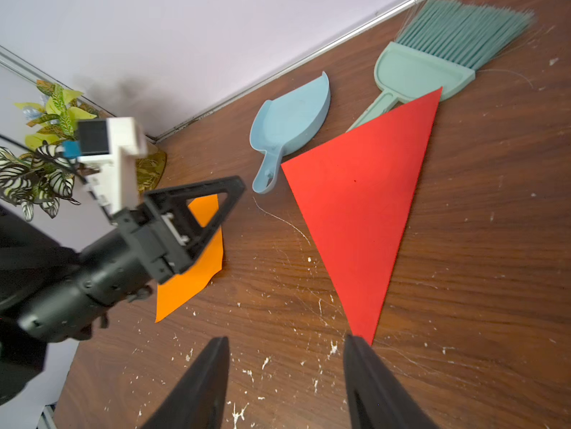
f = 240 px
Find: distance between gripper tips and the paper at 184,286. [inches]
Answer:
15
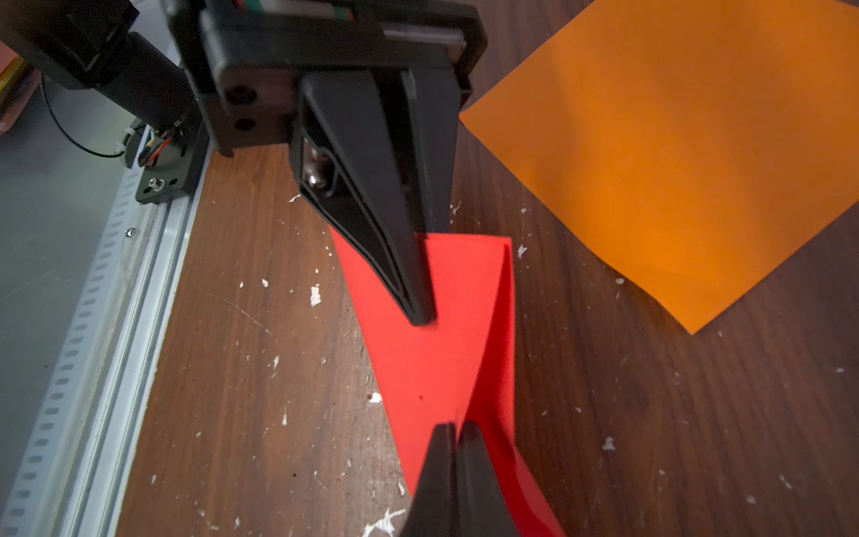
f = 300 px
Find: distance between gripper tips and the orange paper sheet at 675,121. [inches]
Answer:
8
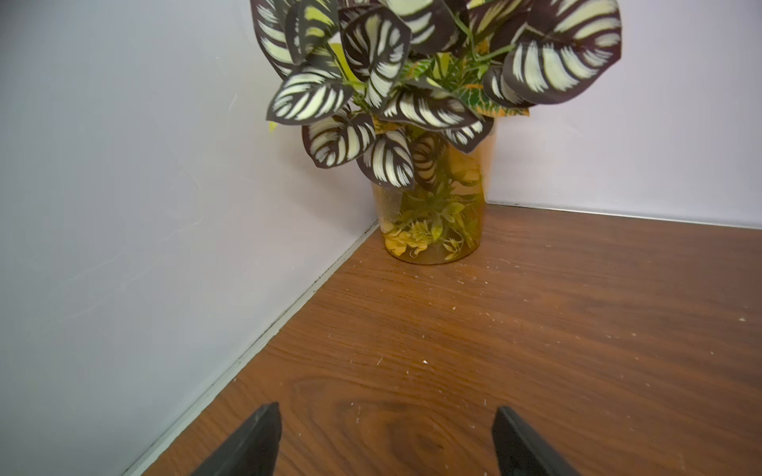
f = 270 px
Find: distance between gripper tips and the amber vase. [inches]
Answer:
10
